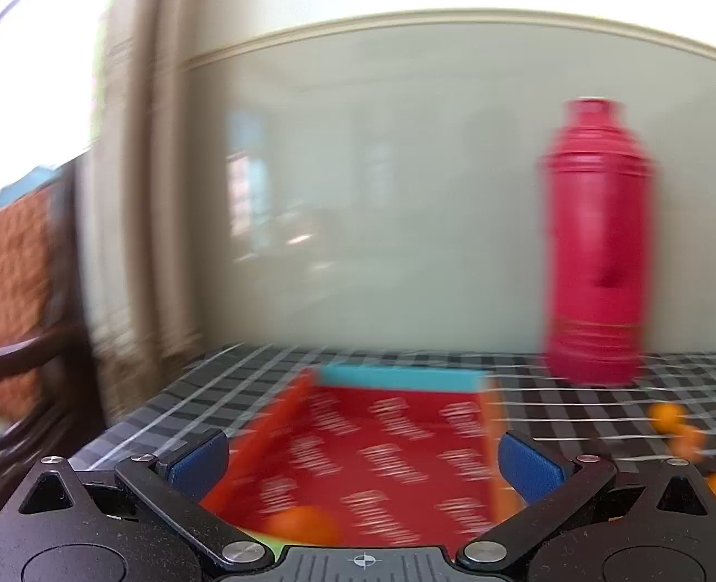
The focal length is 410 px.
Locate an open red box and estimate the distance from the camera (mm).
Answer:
(382, 448), 332 mm

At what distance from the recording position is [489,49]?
537 mm

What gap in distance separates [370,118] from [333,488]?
522mm

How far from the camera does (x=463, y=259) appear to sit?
0.595m

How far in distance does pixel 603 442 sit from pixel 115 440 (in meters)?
0.471

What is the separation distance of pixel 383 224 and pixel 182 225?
326 mm

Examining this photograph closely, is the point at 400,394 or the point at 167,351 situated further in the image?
the point at 167,351

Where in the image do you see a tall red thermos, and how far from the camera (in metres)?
(593, 239), 0.406 metres

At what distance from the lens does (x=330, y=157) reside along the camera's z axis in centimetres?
62.1

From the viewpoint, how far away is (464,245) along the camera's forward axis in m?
0.592

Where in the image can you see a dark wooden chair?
[7,349]

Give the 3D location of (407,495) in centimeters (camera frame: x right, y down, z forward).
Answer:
(3.5, 14.5, 26.7)

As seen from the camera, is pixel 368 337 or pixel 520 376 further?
pixel 368 337

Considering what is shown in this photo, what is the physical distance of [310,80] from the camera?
23.99 inches

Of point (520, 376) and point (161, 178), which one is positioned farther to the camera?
point (161, 178)

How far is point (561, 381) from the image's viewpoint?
454 mm

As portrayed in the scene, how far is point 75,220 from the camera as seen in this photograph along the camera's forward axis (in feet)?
2.030

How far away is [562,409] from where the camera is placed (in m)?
0.383

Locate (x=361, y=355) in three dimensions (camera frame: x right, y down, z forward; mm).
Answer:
(5, 93, 593)

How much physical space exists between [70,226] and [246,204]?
34.3 centimetres
